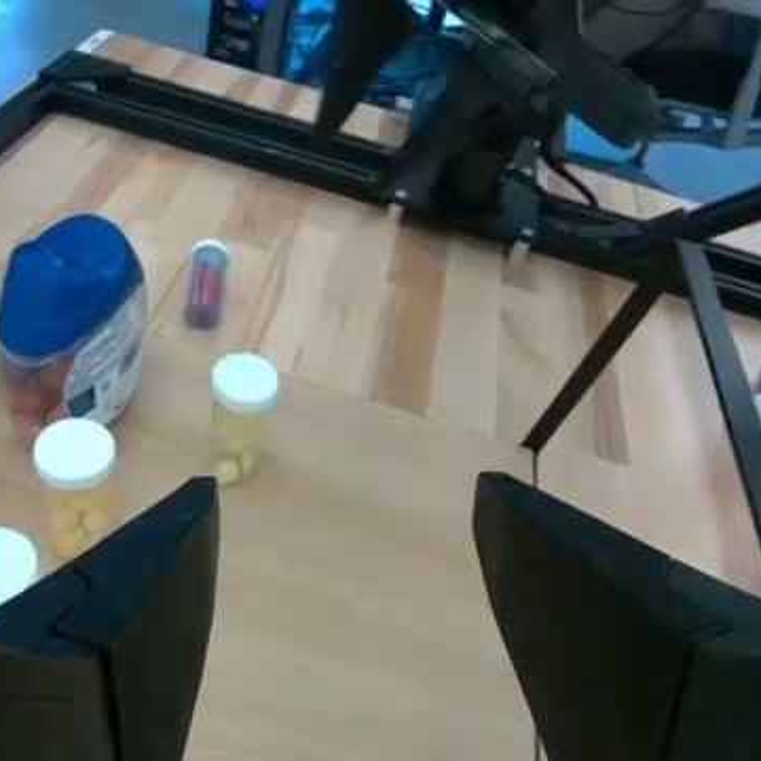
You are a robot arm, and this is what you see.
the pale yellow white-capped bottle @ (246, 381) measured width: 22 millimeters
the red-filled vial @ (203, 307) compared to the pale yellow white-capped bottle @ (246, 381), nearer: the pale yellow white-capped bottle
